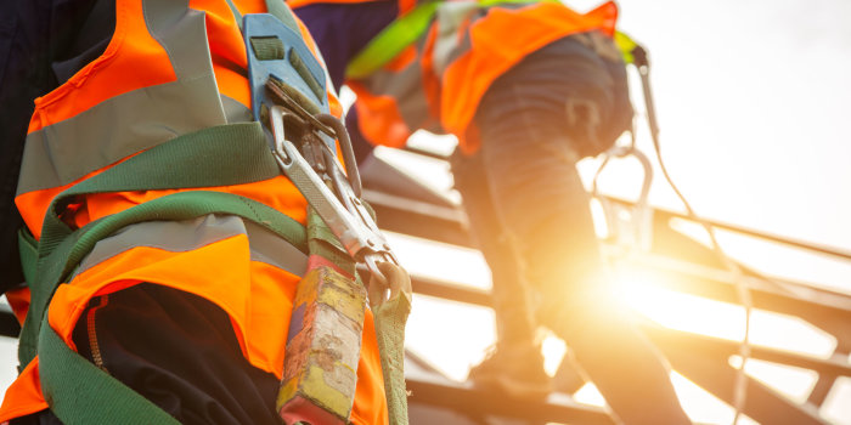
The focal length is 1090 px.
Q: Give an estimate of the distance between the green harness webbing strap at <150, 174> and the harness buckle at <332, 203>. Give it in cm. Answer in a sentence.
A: I'd say 17.6 cm.
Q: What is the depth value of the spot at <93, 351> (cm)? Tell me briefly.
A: Approximately 96.1 cm.
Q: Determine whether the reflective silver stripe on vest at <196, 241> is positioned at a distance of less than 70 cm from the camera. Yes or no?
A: no
